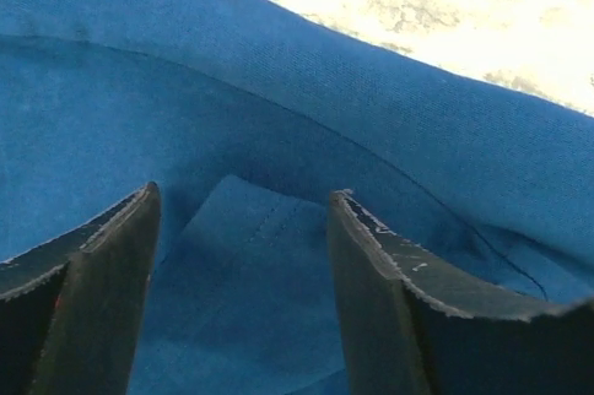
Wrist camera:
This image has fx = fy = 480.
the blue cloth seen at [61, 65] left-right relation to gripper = left
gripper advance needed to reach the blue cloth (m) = 0.040
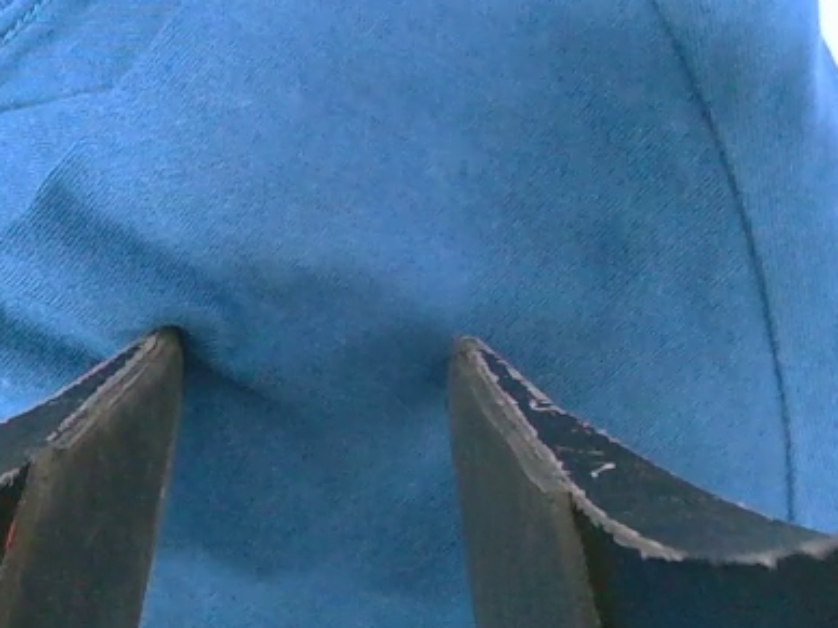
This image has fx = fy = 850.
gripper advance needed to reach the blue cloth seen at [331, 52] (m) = 0.034
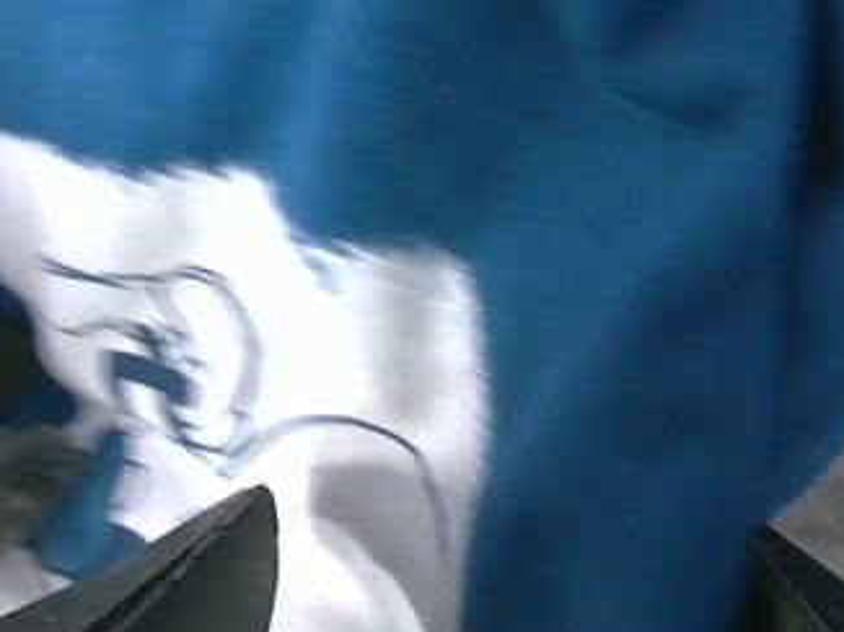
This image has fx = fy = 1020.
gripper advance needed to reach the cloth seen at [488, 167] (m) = 0.019
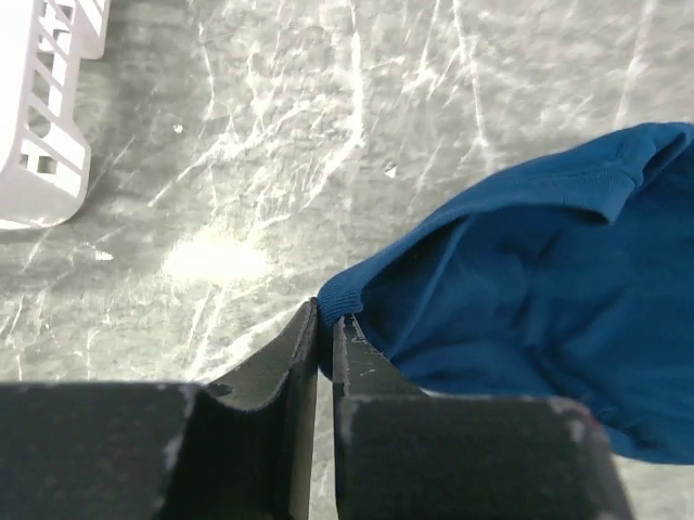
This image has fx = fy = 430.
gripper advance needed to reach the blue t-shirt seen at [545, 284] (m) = 0.090
